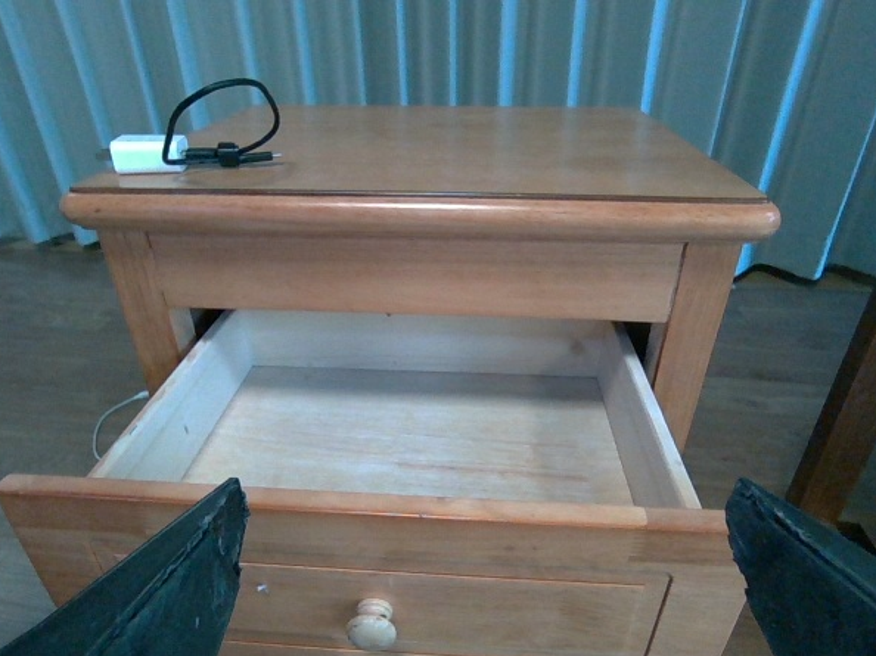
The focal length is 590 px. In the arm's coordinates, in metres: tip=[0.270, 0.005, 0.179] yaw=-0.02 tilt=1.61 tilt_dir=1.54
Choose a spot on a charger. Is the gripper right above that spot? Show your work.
Charger: pixel (136, 154)
Going straight down, the gripper lands: below the image
Offset right in the image: about -0.219 m
Offset up in the image: about 0.371 m
Image right, in the arm's axes = (cos(yaw), sin(yaw)) = (cos(-0.02), sin(-0.02)) = (1.000, -0.020)
Image up, in the arm's axes = (-sin(yaw), cos(yaw)) = (0.020, 1.000)
Move = offset right * image right + offset up * image up = -0.219 * (1.000, -0.020) + 0.371 * (0.020, 1.000) = (-0.212, 0.375) m
Target = tip + move = (0.270, 0.005) + (-0.212, 0.375) = (0.058, 0.380) m
Length of the move = sqrt((-0.212)^2 + 0.375^2) = 0.431 m
Lined up (within 0.02 m)? 0.431 >= 0.02, so no
